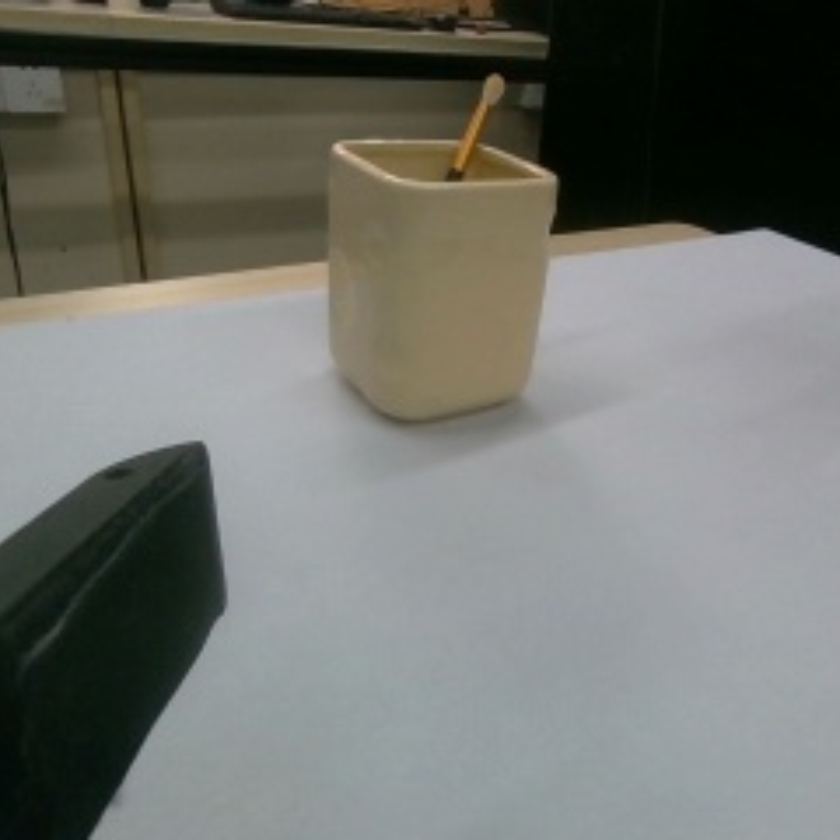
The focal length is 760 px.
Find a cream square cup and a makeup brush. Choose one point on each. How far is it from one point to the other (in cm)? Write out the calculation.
Cream square cup: pixel (435, 239), depth ≈ 29.4 cm
Makeup brush: pixel (491, 92), depth ≈ 35.9 cm
Offset in the image plane ≈ 8.8 cm
Depth offset = 35.9 - 29.4 = 6.5 cm
Straight-line distance = sqrt(offset in the image plane^2 + depth offset^2) = sqrt(8.8^2 + 6.5^2) = 10.9 cm
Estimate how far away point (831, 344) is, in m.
0.481
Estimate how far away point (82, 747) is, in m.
0.065
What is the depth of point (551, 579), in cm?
26.2
